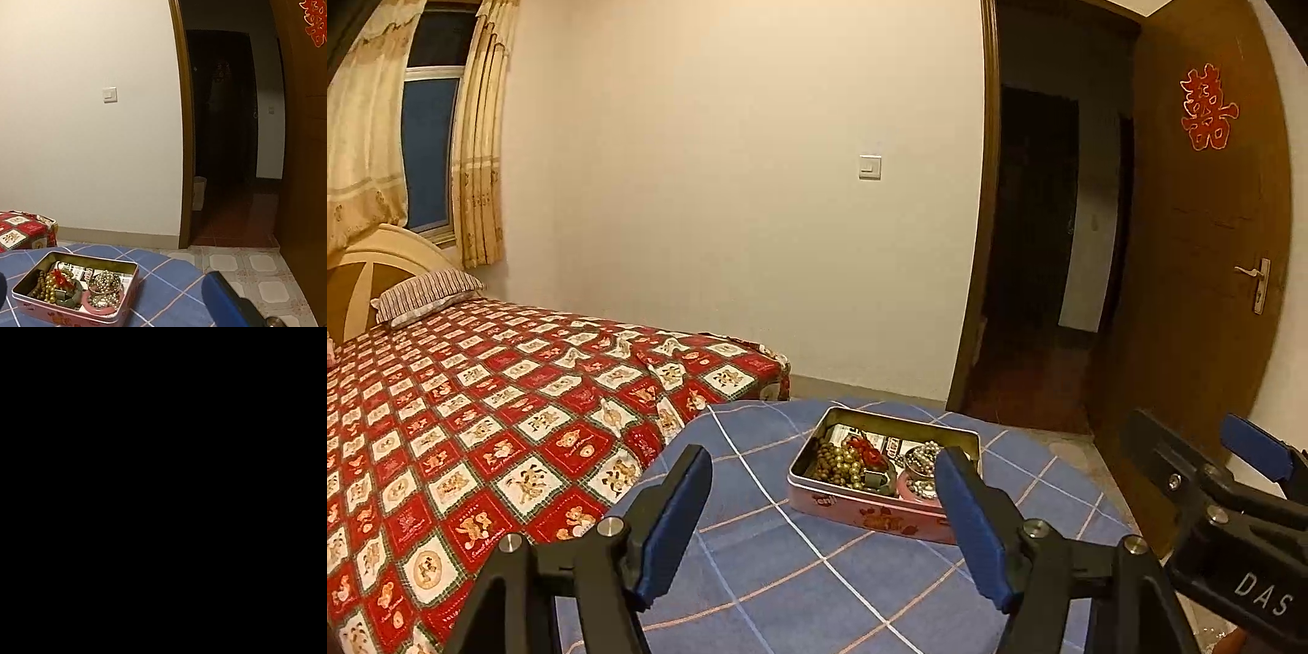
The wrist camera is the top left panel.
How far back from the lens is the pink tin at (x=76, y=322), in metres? 0.275 metres
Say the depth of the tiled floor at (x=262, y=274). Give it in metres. 1.282 metres
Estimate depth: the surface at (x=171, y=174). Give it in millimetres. 1498 millimetres
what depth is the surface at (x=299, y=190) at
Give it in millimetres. 1375 millimetres
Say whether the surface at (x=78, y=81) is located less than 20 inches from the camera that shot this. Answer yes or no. no
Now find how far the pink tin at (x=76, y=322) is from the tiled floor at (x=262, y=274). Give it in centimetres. 134.4 centimetres
